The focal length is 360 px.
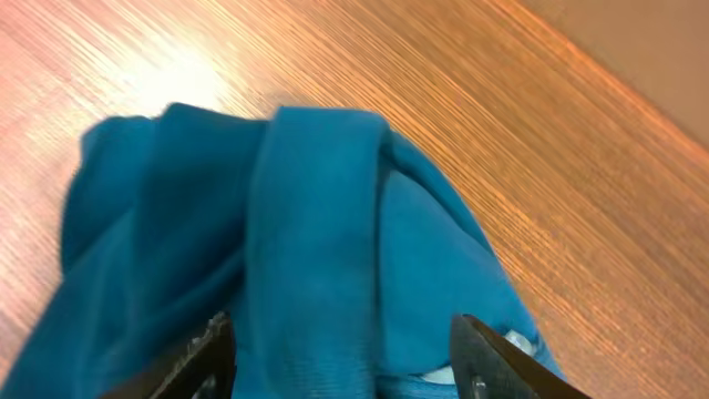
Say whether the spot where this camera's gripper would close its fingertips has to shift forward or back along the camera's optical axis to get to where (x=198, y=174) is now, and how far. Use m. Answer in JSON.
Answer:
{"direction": "forward", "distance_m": 0.060}

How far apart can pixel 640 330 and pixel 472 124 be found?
16.6 cm

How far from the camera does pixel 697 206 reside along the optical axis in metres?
0.247

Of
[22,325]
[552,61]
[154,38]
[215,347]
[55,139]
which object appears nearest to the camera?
[215,347]

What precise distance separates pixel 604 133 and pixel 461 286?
0.612ft

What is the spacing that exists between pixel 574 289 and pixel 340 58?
8.41 inches

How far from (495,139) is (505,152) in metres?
0.011

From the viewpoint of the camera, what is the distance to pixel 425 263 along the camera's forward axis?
15.4cm

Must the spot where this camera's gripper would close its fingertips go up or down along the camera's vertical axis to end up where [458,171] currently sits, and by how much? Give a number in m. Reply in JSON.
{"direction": "up", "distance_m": 0.053}

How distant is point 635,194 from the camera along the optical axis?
244mm

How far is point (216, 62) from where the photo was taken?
0.775 ft

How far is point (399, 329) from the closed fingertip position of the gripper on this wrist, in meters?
0.062

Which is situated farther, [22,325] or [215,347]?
[22,325]

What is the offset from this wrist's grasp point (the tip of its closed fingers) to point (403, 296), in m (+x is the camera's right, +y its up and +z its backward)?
(0.022, -0.006, -0.055)

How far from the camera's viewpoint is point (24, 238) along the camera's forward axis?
0.646 feet

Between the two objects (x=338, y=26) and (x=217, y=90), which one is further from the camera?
(x=338, y=26)

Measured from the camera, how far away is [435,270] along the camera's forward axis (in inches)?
6.04

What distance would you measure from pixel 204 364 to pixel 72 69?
0.786ft

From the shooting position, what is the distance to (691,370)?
218 mm

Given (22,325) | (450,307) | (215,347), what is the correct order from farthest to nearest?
(22,325)
(450,307)
(215,347)

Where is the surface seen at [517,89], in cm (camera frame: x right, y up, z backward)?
(11.9, 7.8, -25.5)

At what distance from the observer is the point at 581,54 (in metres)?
0.269

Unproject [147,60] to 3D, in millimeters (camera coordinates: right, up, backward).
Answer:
(-132, 90, -231)

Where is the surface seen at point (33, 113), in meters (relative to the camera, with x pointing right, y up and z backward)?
(-0.192, 0.051, -0.215)

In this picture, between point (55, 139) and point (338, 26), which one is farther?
point (338, 26)

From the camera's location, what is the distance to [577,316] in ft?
0.718

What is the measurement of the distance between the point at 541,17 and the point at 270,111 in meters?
0.219
